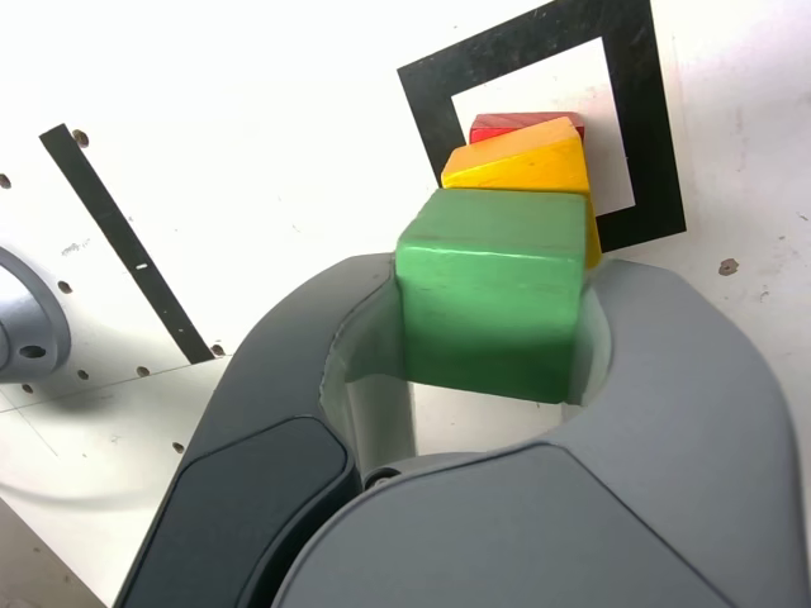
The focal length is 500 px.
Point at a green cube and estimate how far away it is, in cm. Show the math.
Position in the image: (491, 260)
Edge pixels: (399, 286), (579, 299)
Apparent size = √((579 - 399)² + (299 - 286)²) = 180 px
Physical size ≈ 3.7 cm
Depth = focal length · physical size / apparent size = 500 · 3.7 / 180 = 10.3 cm
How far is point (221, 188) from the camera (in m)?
0.251
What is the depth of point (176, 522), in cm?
6.3
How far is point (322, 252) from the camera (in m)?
0.257
